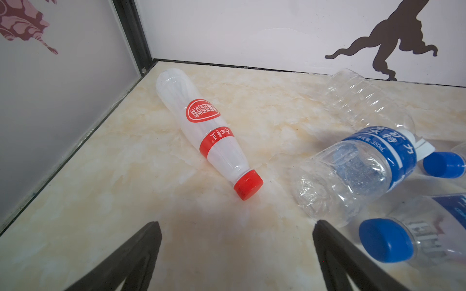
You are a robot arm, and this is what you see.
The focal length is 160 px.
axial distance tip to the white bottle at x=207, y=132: 0.111m
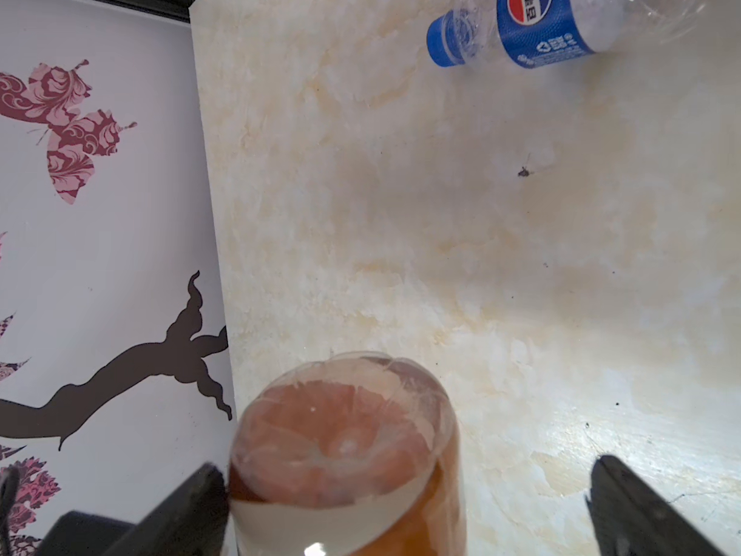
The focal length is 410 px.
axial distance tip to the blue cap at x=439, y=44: 0.234m
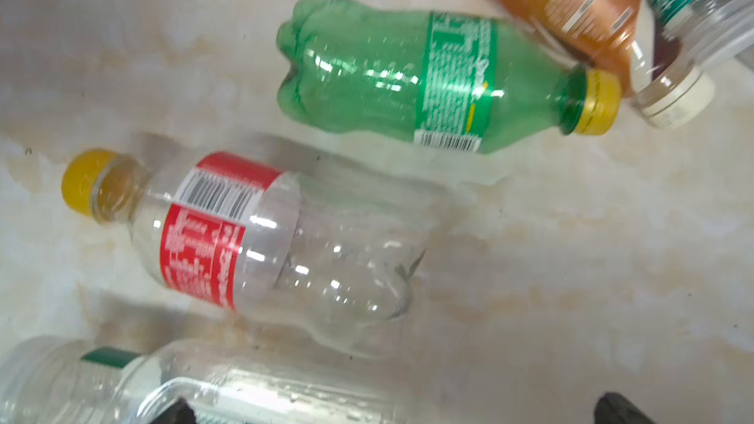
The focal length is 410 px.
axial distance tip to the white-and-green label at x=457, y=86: 0.115m
